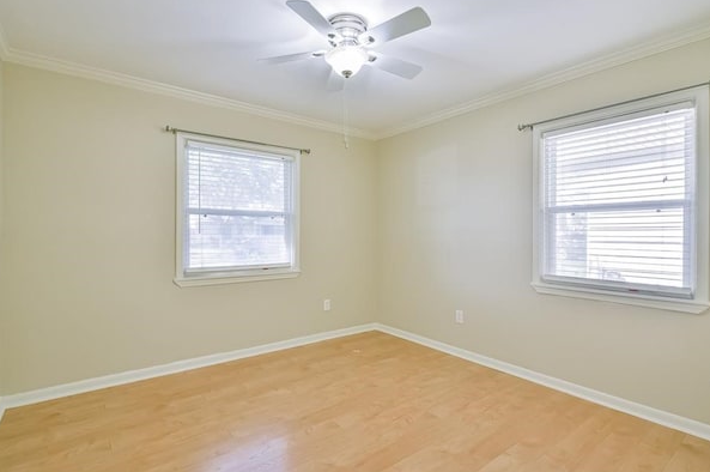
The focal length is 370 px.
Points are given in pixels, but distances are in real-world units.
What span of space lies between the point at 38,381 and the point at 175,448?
1.40 m

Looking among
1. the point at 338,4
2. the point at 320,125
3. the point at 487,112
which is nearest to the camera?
the point at 338,4

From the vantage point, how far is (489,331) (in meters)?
3.52

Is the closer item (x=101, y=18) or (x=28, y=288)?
(x=101, y=18)

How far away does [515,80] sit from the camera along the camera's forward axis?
122 inches

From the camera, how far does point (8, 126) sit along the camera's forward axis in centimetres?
254

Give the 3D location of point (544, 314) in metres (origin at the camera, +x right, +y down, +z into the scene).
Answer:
(1.56, 0.65, 3.12)

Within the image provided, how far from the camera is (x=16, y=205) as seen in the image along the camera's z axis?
8.43 feet

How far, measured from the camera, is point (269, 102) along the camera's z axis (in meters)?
3.57

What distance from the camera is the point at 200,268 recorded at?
338cm

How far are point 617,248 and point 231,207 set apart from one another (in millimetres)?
3193

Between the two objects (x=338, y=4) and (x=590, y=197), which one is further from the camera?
(x=590, y=197)

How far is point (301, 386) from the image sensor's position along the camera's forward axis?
300cm

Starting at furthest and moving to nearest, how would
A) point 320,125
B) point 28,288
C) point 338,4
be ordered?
point 320,125
point 28,288
point 338,4

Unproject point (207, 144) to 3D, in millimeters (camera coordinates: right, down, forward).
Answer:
(-1372, -854, 3396)

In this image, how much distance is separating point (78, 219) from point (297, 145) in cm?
212

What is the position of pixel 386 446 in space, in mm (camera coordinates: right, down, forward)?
(179, 1220, 2181)

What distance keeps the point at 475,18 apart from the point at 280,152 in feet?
7.49

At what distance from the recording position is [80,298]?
2821mm

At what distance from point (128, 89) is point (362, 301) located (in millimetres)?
3261

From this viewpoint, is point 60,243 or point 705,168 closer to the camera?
point 705,168

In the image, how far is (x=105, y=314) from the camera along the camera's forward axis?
2926mm

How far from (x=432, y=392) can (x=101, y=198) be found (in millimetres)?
3029
